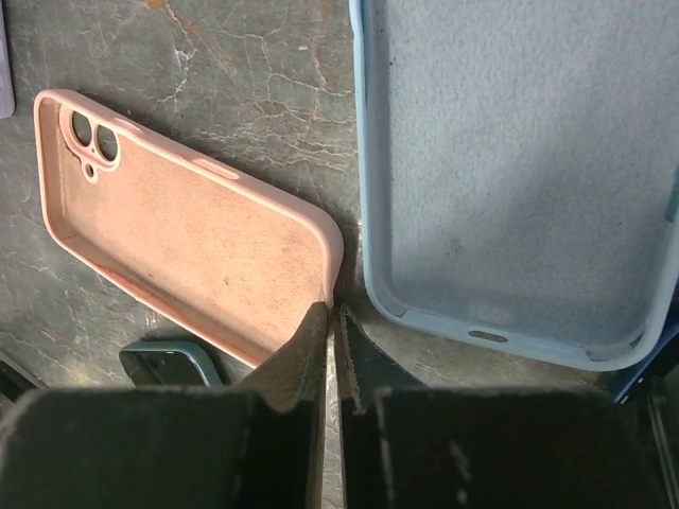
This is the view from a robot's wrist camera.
(1) Kindly provide the distance between the spot at pixel [71, 382] and the blue case located at [519, 170]. Reply in plain English.
Solution: About 33.1 cm apart.
(2) distance from camera to the blue case located at [519, 170]? Reply in plain English.
Solution: It's roughly 10.4 cm from the lens.
(3) How far off is the spot at pixel [614, 360] from the spot at pixel [676, 321]? Reply in plain English.
Solution: Straight line: 1.6 cm.
(4) What's the depth of the spot at pixel [498, 203] in this frame? Reply in plain English.
Solution: Approximately 11.0 cm.
(5) Give me the direct distance from the spot at pixel [578, 287] to the spot at pixel [498, 203]. Reply in plain English.
Solution: Estimated: 3.0 cm.
